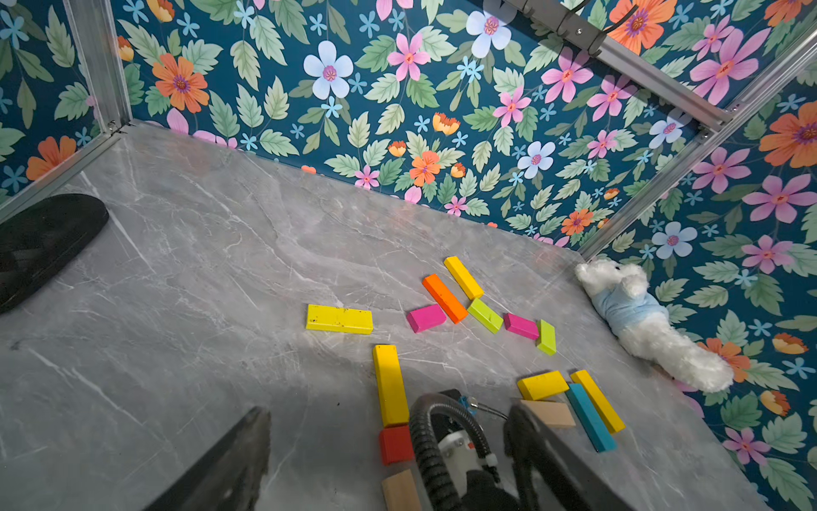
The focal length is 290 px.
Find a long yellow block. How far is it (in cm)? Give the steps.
Location: (455, 265)
Opposite edges: (448, 257), (478, 297)
Span in the image = √((478 - 448)² + (297 - 257)²) = 50 px
Actual span ≈ 9.2 cm
Depth = focal length · actual span / span in the image = 290 · 9.2 / 50 = 53.4 cm
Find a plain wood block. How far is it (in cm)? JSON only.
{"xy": [392, 485], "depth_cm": 28.2}
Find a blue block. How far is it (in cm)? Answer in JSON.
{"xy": [602, 440], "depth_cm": 41.2}
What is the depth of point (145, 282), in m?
0.33
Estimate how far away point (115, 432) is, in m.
0.24
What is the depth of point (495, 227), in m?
0.78
